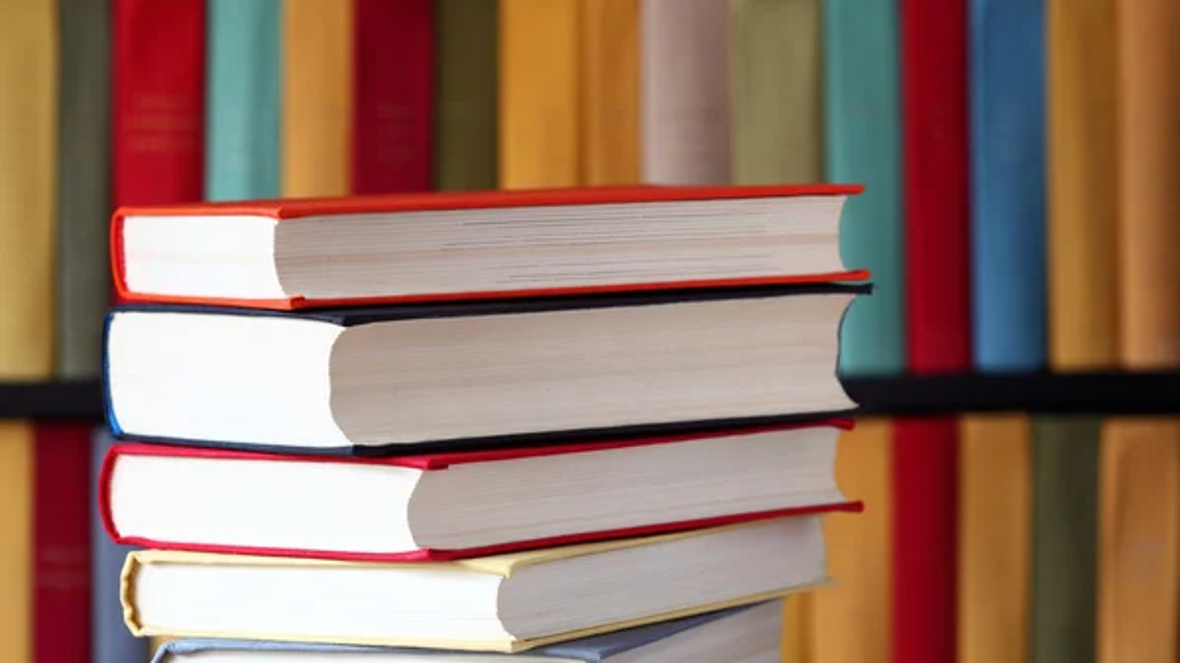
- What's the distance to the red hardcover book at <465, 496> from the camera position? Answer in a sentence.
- The red hardcover book at <465, 496> is at a depth of 81.3 cm.
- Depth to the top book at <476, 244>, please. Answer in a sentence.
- From the viewpoint of this photo, the top book at <476, 244> is 81.4 cm away.
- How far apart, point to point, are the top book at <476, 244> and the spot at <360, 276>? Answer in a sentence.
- The straight-line distance between the top book at <476, 244> and the spot at <360, 276> is 3.9 cm.
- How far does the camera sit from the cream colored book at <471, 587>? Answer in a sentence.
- The camera is separated from the cream colored book at <471, 587> by 81.2 cm.
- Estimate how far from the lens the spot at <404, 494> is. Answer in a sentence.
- The estimated depth of the spot at <404, 494> from the camera is 80.1 cm.
